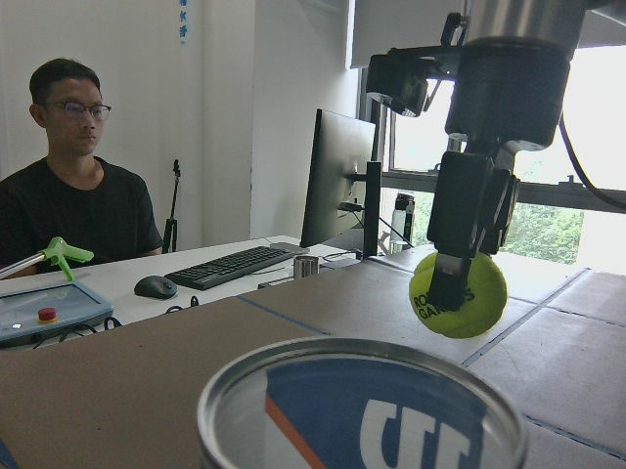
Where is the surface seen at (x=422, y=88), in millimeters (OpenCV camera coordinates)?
(85, -116, 355)

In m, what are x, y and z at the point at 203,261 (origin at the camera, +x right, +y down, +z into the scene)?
(-0.338, 0.075, 1.405)

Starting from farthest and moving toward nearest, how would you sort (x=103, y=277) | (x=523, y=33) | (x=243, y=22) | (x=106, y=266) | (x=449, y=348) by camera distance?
(x=243, y=22)
(x=106, y=266)
(x=103, y=277)
(x=449, y=348)
(x=523, y=33)

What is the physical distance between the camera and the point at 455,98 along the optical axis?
30.6cm

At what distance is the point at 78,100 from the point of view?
1.246 m

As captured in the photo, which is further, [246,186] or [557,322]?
[246,186]

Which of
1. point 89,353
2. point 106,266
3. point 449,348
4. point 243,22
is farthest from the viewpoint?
point 243,22

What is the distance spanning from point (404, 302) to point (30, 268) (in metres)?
0.958

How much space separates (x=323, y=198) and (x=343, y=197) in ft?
0.501

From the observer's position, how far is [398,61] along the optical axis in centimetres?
33.5

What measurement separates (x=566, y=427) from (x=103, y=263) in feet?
4.219

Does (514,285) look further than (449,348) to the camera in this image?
Yes

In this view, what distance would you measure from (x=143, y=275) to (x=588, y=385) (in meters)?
1.062

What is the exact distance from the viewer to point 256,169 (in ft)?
7.926

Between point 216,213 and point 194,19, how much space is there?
103.6cm

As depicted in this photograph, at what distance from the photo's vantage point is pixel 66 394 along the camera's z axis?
0.479 meters

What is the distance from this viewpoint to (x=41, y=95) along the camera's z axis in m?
1.226

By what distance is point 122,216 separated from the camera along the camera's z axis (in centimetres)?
142.7

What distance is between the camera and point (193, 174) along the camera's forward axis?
2625 millimetres

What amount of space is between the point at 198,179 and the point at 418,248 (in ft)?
5.616

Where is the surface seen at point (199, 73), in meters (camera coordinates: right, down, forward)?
(-0.623, -0.891, 2.476)

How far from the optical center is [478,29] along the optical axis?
29.3 cm

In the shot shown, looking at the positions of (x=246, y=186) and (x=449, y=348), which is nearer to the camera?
(x=449, y=348)
